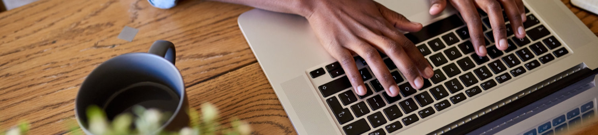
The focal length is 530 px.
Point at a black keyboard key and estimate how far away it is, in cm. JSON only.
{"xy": [435, 29], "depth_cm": 60.7}
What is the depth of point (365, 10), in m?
0.637
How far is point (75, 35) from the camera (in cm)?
59.5
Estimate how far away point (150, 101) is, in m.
0.503
